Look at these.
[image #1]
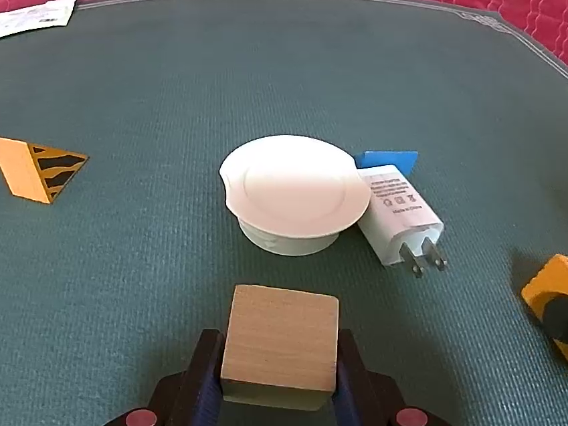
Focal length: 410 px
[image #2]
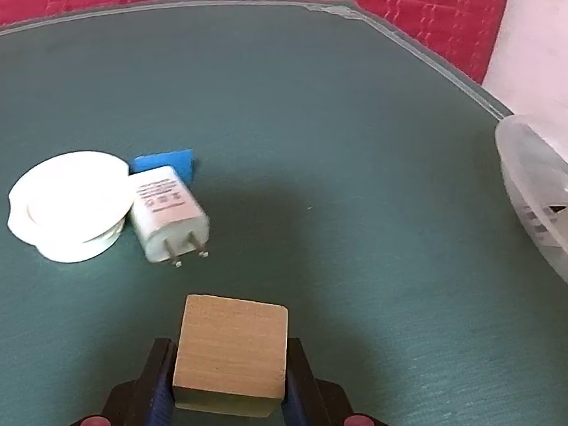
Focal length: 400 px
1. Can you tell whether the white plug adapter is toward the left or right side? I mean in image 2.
left
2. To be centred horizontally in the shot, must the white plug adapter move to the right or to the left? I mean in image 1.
left
